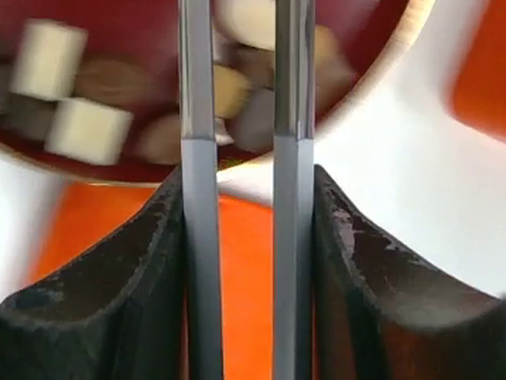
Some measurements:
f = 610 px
Of left or right, which half of the picture contains the white square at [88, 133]?
[a] left [b] right
a
Would you be wrong to say the white square is in neither the centre nor the right of the picture?
[a] yes [b] no
b
